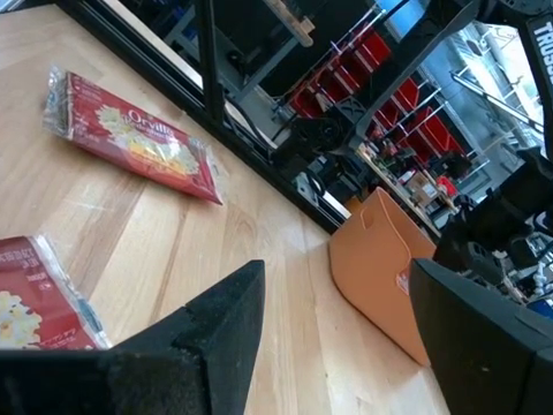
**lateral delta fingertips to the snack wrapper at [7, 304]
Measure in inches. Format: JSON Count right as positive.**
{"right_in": -5.9}

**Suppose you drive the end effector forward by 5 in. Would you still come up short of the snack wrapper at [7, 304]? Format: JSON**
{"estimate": false}

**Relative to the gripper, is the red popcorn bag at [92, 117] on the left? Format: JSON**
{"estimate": true}

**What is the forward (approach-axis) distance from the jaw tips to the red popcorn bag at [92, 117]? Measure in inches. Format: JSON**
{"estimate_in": 8.9}

